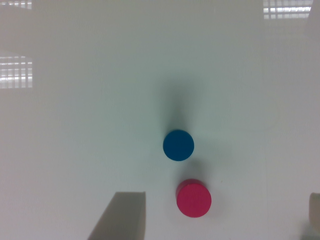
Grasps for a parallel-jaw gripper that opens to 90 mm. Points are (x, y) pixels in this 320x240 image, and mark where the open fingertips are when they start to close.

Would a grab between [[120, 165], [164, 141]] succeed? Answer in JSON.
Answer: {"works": false, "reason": "finger_hits_object"}

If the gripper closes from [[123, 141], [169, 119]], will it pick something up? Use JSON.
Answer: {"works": false, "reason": "slips"}

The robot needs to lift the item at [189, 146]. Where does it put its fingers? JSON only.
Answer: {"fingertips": [[155, 155], [199, 130]]}

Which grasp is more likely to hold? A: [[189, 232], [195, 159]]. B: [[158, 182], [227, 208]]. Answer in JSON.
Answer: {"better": "B", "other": "blocked"}

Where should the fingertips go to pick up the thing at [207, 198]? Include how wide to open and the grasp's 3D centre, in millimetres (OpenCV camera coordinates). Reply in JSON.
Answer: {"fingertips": [[166, 205], [218, 187]], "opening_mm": 58, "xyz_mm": [34, 83, 330]}

